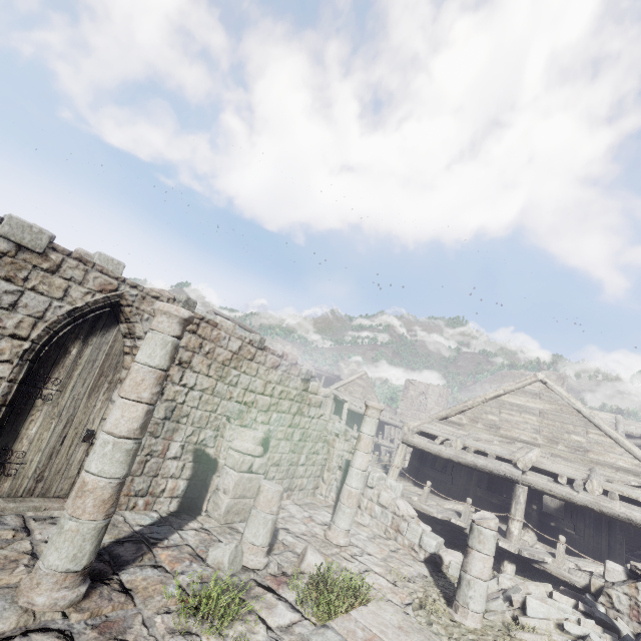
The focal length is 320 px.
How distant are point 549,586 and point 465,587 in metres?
3.38

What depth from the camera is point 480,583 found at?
6855 millimetres

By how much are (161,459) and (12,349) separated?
12.3ft

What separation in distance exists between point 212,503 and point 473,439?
34.1 ft

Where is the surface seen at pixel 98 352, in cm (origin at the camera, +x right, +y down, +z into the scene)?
(-461, 66, 666)

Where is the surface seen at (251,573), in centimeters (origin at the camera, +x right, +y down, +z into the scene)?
(-132, 486, 616)

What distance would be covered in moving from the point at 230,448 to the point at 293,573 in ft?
10.5

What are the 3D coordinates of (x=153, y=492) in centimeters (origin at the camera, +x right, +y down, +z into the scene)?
(-383, 394, 735)

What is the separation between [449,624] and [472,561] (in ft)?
4.13

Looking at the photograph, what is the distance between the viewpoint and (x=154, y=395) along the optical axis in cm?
470

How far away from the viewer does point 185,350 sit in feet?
25.6

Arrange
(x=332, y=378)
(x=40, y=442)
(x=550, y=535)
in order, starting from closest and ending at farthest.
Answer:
(x=40, y=442)
(x=550, y=535)
(x=332, y=378)

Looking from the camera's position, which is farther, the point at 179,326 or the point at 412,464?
the point at 412,464

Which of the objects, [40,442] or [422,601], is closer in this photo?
[40,442]

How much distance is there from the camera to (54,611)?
3814 millimetres

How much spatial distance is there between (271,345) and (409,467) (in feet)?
31.8

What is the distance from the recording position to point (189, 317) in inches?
198

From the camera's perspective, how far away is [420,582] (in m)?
8.23

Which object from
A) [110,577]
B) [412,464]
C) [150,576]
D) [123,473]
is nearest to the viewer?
[123,473]

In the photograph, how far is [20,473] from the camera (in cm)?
581

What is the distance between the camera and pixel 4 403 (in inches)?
214

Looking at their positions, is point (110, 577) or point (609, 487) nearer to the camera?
point (110, 577)

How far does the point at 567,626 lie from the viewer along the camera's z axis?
21.7 ft
